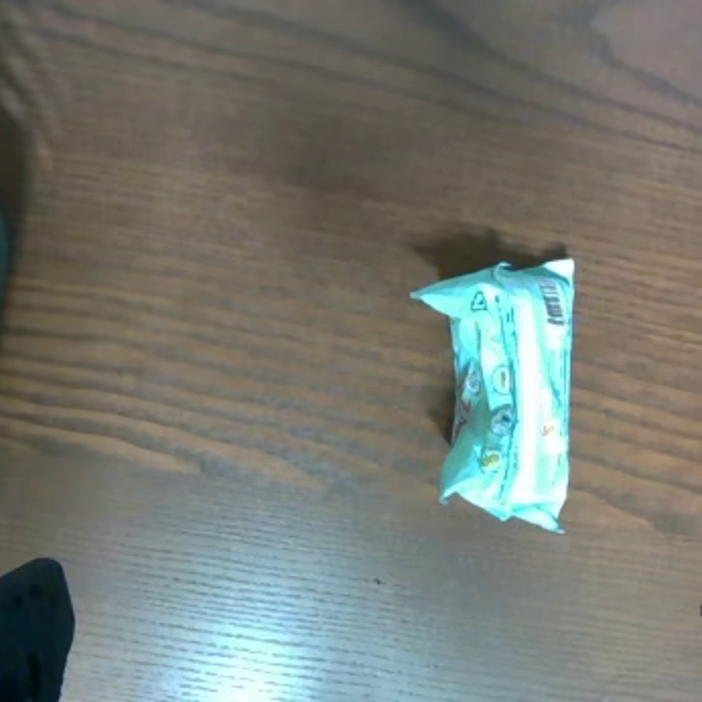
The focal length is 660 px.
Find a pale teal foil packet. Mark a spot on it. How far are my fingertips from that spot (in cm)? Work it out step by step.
Where the fingertips would meet: pixel (375, 600), depth ≈ 9.5 cm
Pale teal foil packet: pixel (506, 305), depth ≈ 28.3 cm
Forward = object depth − fingertip depth = 28.3 − 9.5 = 18.8 cm
Right of the fingertips ≈ 5.4 cm
Down from the fingertips ≈ -6.0 cm
Total distance = √(forward² + right² + down²) = √(18.8² + 5.4² + (-6.0)²) = 20.5 cm
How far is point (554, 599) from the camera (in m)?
0.32
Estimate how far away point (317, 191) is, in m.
0.32
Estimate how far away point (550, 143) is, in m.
0.33
